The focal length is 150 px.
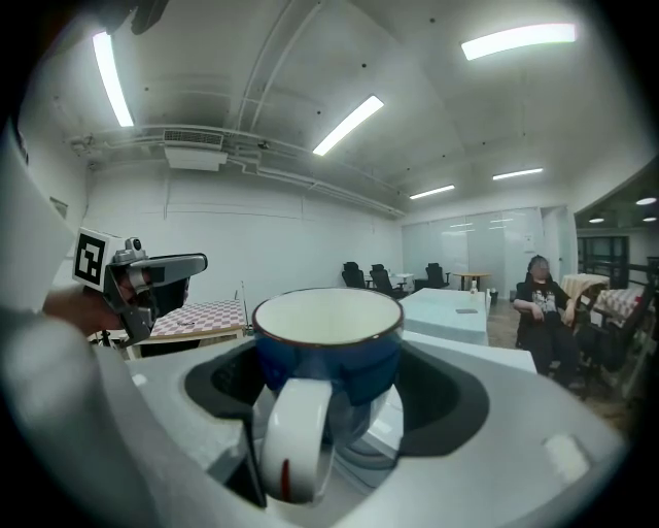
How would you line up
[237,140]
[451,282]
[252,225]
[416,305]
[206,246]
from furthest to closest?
[451,282]
[252,225]
[206,246]
[237,140]
[416,305]

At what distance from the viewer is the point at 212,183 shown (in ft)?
7.89

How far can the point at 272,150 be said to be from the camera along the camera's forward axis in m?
2.44

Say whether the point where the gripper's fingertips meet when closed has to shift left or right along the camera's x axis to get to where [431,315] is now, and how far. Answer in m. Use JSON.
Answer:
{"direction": "right", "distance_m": 0.832}

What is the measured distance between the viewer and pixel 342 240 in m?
4.20

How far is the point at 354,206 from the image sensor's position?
4508 millimetres

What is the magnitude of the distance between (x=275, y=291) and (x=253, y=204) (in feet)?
6.10

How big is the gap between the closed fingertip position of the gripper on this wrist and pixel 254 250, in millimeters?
3206

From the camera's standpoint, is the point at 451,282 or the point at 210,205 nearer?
the point at 210,205

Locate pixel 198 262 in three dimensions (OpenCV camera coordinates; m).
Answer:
(-0.190, 0.000, 0.184)

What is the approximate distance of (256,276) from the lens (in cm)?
294.2

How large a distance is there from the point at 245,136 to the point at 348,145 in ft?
7.40

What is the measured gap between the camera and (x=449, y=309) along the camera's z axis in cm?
114.6

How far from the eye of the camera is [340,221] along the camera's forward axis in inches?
164.21

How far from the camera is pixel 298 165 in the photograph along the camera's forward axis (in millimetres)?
3222

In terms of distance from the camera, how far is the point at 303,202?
353.8 cm

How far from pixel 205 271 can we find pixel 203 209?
116.0 cm

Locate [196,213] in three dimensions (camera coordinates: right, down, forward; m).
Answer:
(-2.480, -0.898, 2.276)

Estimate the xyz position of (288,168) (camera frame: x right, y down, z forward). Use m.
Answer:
(-0.923, -2.093, 3.094)

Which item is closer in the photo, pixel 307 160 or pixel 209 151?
pixel 209 151

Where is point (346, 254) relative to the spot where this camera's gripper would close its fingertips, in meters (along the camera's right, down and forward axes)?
(0.457, -0.284, 4.168)

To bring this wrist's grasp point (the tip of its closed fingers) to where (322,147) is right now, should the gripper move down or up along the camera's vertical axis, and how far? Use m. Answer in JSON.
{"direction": "up", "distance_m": 1.765}

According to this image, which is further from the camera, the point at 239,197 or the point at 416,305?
the point at 239,197

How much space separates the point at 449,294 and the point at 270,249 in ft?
10.42

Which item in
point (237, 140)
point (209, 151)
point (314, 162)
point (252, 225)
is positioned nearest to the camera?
point (209, 151)

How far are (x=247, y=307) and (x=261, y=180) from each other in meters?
2.67

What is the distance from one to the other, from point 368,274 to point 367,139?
3.67 metres
